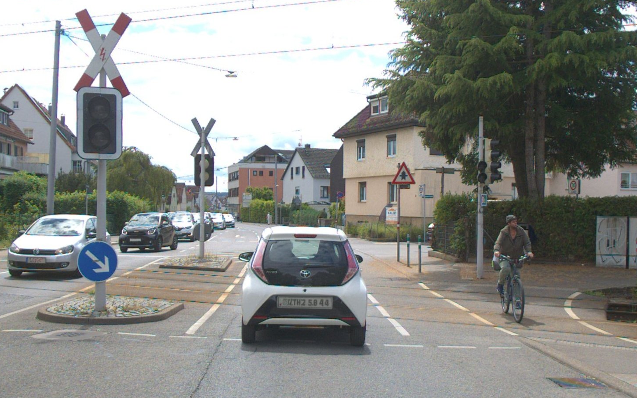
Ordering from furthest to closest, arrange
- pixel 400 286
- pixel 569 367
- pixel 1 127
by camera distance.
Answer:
1. pixel 1 127
2. pixel 400 286
3. pixel 569 367

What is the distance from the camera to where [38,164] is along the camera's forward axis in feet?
194

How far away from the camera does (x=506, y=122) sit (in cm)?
2297

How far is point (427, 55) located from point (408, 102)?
60.2 inches

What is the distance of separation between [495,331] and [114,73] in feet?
22.2

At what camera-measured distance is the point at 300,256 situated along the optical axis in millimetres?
8498

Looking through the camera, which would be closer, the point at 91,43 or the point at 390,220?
the point at 91,43

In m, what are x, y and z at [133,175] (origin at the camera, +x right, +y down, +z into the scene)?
(-17.64, -2.11, 67.43)

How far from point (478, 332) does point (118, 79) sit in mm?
6387

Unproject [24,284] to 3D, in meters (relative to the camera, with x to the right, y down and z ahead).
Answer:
(-6.57, 1.83, 15.70)

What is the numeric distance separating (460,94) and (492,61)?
4.66 feet

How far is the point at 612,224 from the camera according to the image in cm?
2011

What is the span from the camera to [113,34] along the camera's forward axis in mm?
10510

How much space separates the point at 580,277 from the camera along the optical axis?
18.3 metres

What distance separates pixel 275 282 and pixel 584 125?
1575 cm

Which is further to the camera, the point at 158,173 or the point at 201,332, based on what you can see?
the point at 158,173

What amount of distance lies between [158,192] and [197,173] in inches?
1815

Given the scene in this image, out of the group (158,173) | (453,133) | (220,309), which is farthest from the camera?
(158,173)

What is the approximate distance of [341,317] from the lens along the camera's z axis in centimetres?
842

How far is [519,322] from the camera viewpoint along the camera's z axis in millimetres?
11769

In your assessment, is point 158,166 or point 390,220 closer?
point 390,220

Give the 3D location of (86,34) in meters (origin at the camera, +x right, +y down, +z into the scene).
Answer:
(-3.42, -2.30, 10.43)

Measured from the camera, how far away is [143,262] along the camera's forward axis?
22.5 m
